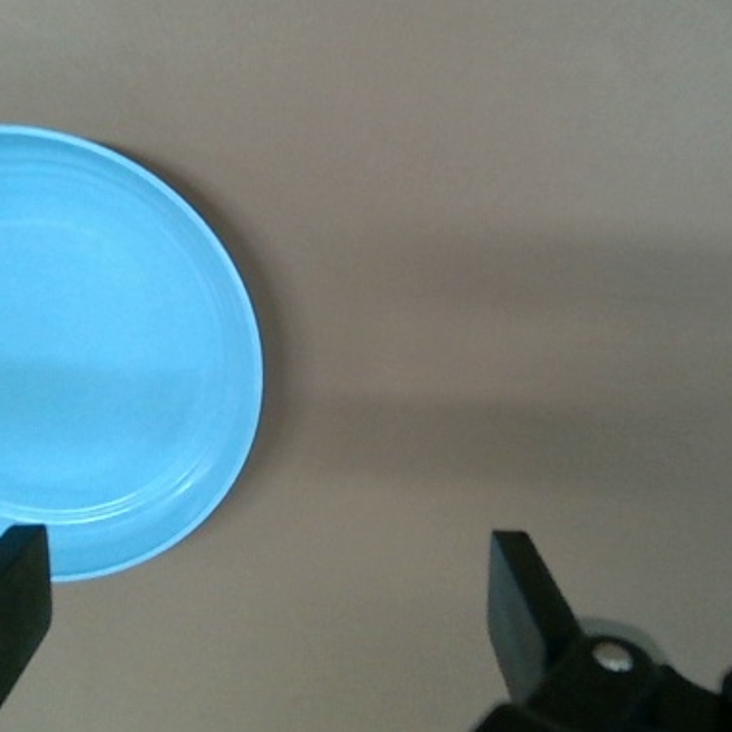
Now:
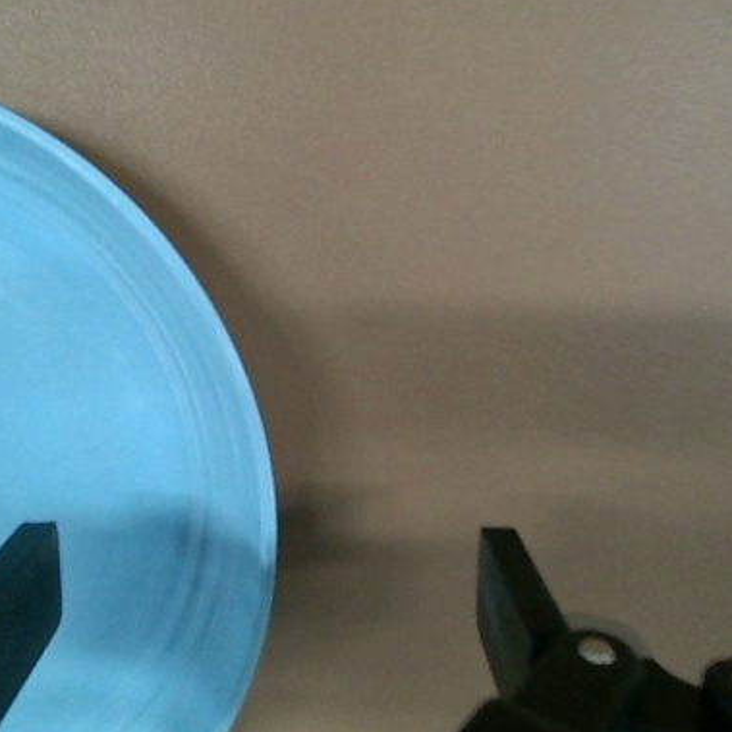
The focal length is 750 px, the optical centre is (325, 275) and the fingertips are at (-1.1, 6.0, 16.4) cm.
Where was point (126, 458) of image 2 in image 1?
[182, 344]
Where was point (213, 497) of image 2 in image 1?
[230, 366]
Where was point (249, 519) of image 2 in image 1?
[248, 377]
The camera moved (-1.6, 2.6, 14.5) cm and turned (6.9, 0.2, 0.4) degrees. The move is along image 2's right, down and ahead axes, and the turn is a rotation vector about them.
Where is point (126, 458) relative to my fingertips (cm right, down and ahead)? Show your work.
In image 1: (182, 344)
Lens distortion: small
With the camera's turn undone = (182, 344) rotated by (-6.9, -0.2, -0.4) degrees = (177, 438)
Shift in x = 177 − 126 = 51 px
Pixels from centre = 177 − 325 = -148 px
Depth = (focal length × move right − pixels from centre × move ahead) / shift = (750 × (-1.6) − (-148) × 14.5) / 51 = (-1200 − (-2146)) / 51 = 946 / 51 = 18.5 cm
Right of the camera = (x − centre x) × depth / focal length = (126 − 325) × 18.5 / 750 = -4.9 cm
Down from the camera = (y − centre y) × depth / focal length = (458 − 275) × 18.5 / 750 = 4.5 cm
Offset = (right, down, depth) − fingertips = (-4.9, 4.5, 18.5) − (-1.1, 6.0, 16.4) = (-3.8, -1.5, 2.1) cm
Would the fingertips close on that exact spot? no
